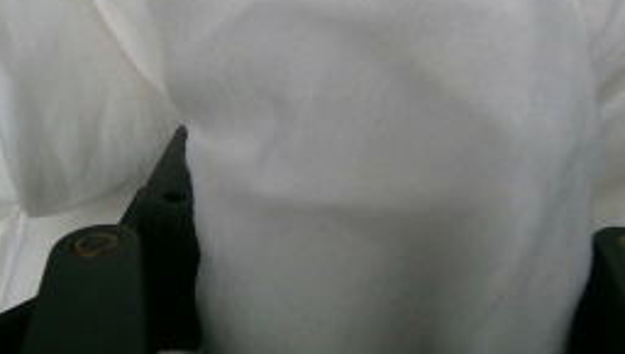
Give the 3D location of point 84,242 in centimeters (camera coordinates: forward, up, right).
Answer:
(7.4, -0.9, -3.2)

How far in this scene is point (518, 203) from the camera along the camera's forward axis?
0.228ft

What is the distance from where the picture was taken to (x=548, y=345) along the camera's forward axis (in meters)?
0.072

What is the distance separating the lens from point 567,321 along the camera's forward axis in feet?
0.240

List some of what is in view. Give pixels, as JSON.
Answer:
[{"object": "crumpled white cotton cloth", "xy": [372, 111]}]

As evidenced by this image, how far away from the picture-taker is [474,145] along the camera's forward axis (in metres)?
0.070

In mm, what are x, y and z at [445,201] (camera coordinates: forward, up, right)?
(70, -3, 17)

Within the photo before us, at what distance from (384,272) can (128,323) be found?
0.032m

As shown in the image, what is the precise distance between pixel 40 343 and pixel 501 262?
0.182 feet

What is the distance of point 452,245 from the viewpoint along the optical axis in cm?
7.0

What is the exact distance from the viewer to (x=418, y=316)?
0.227ft

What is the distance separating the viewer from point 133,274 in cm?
6.8

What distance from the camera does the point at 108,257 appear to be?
0.233 ft

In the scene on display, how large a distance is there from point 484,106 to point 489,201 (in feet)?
0.041
